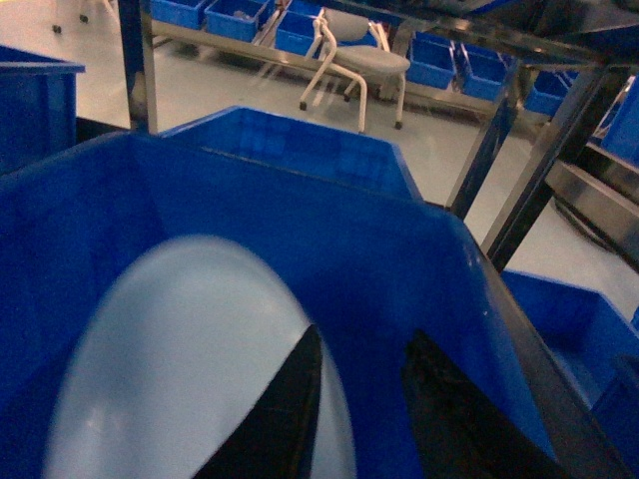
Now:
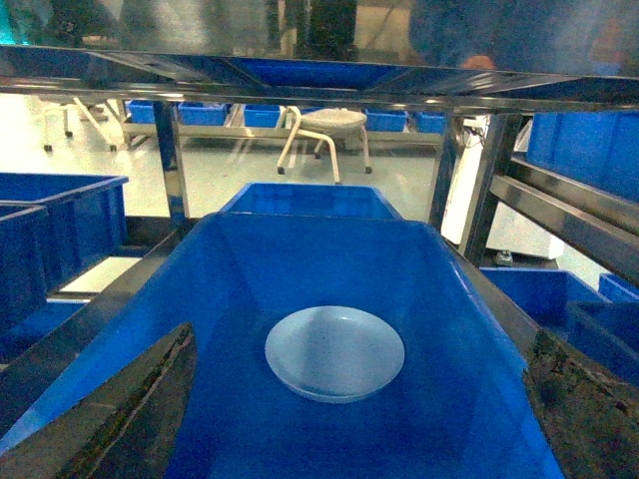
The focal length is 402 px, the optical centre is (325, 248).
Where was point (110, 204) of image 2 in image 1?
[50, 93]
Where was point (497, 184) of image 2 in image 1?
[558, 172]
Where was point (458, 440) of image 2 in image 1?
out of view
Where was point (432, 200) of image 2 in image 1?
[466, 175]
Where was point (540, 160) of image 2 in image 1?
[624, 150]
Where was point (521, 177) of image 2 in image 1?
[594, 169]
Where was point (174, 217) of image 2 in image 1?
[136, 129]
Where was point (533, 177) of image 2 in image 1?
[610, 171]
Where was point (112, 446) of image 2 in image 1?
on the gripper
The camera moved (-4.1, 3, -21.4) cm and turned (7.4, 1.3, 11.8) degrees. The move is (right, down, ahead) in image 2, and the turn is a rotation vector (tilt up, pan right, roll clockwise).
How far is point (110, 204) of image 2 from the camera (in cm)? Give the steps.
Same point in image 1: (50, 93)
Lens distortion: small
Corrected for the turn = (50, 93) rotated by (-7.4, -1.3, -11.8) degrees = (25, 206)
Shift in x = 25 − 110 = -85 px
Pixels from centre = 25 − 325 = -300 px
Depth = (focal length × move right − pixels from centre × move ahead) / shift = (402 × (-4.1) − (-300) × (-21.4)) / (-85) = (-1648.2 − 6420) / (-85) = -8068.2 / (-85) = 94.9 cm
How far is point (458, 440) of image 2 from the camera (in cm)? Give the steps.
Same point in image 1: out of view, so can't triangulate
Depth by eye ≈ 40.2 cm
